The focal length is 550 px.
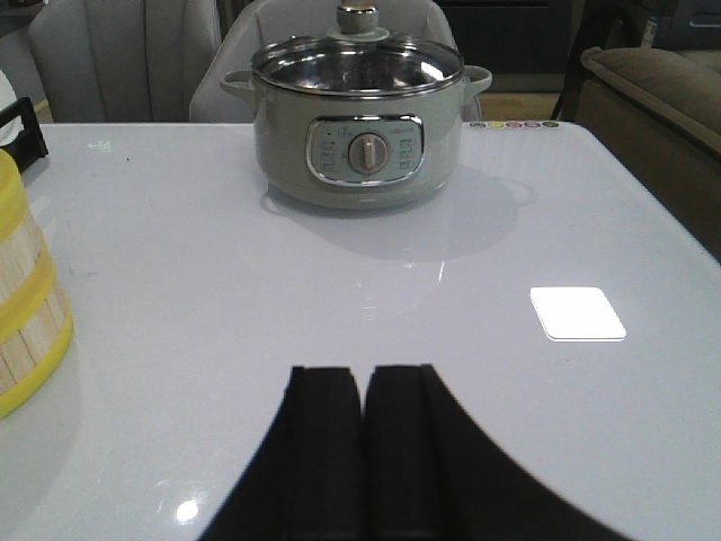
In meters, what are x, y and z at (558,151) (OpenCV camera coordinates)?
(0.282, -0.148, 0.780)

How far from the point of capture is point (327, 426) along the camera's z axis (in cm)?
9.8

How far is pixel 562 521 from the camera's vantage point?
71 millimetres

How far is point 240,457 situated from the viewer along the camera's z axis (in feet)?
1.195

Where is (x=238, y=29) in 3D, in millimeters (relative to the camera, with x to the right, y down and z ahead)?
(-200, -384, 942)

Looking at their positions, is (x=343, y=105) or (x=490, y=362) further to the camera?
(x=343, y=105)

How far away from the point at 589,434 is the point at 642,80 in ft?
4.142

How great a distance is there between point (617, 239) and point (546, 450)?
0.308m

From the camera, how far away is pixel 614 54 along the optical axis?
4.987ft

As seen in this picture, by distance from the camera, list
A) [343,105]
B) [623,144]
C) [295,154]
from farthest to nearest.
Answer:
[623,144] → [295,154] → [343,105]

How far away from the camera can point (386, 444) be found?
0.311 feet

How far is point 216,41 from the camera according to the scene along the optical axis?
1.305 metres

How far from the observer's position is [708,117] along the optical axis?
113.6 centimetres

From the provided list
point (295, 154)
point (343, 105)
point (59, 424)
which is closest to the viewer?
point (59, 424)

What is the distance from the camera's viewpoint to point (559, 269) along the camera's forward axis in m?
0.536

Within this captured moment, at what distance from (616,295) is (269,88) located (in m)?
0.390

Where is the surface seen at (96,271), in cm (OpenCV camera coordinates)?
(-25.0, 1.3, 53.7)

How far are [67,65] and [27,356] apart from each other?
123.4 cm

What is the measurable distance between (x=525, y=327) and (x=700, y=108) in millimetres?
987

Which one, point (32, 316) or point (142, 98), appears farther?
point (142, 98)

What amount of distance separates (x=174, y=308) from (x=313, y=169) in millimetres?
197

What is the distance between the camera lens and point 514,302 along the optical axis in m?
0.488

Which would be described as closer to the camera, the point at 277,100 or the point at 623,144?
the point at 277,100
